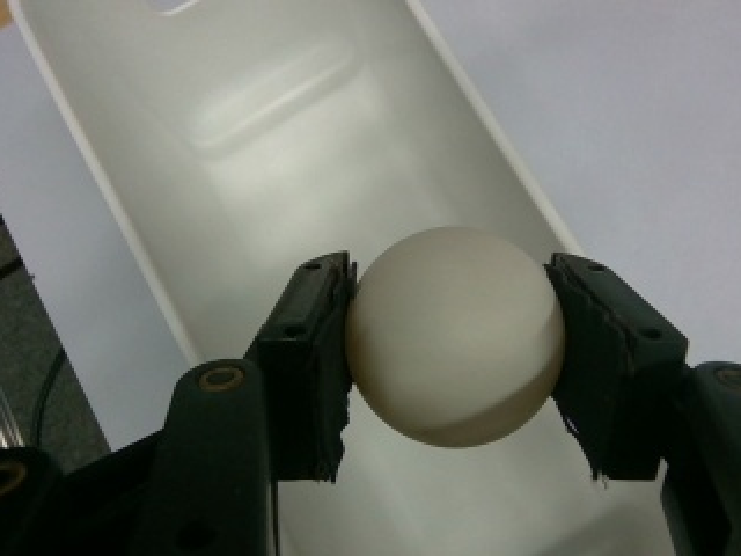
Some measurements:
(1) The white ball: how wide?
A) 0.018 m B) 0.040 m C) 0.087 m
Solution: B) 0.040 m
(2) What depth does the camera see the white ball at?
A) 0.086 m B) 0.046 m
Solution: A) 0.086 m
